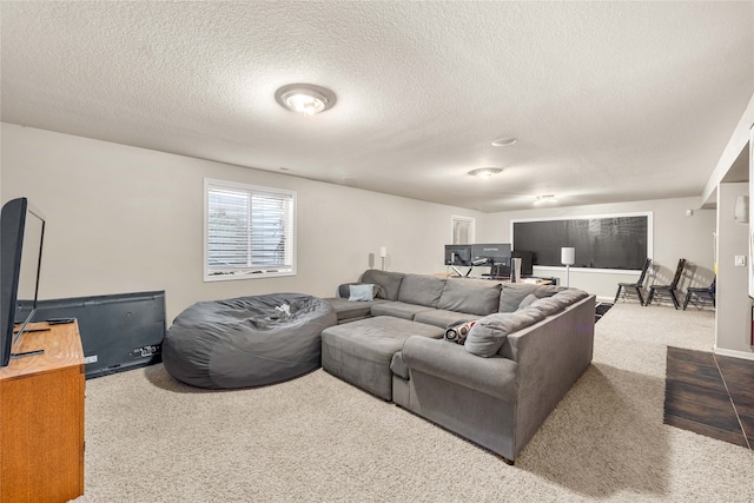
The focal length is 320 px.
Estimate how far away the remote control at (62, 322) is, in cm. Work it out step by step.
Edge pixels: (47, 322), (75, 319)
Physical span across the view ≈ 18.2 cm
Span in the image = √((75 - 47)² + (322 - 319)²) = 28 px
Distance = focal length · physical span / span in the image = 320 · 18.2 / 28 = 208.0 cm
